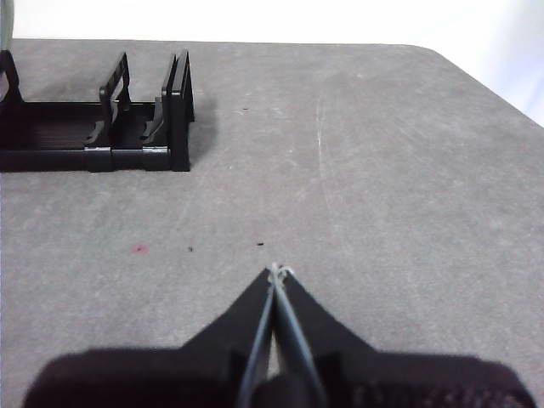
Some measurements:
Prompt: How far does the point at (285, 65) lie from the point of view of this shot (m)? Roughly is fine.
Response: approx. 0.62 m

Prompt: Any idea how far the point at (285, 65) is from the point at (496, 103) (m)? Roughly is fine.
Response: approx. 0.32 m

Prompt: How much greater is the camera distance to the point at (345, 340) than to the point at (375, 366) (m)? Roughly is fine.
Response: approx. 0.03 m

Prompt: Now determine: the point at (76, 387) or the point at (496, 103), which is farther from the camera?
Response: the point at (496, 103)

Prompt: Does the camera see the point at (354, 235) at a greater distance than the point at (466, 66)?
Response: no

